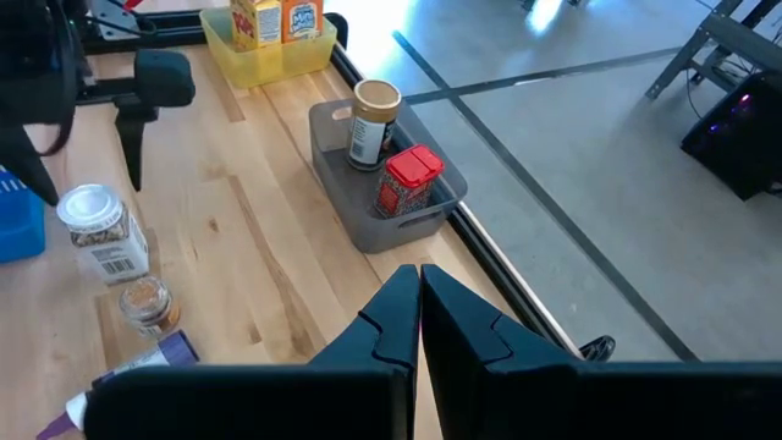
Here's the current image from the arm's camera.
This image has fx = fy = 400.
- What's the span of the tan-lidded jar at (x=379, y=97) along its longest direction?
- 116 mm
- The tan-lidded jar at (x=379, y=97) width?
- 50 mm
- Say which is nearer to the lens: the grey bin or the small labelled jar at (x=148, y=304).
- the small labelled jar
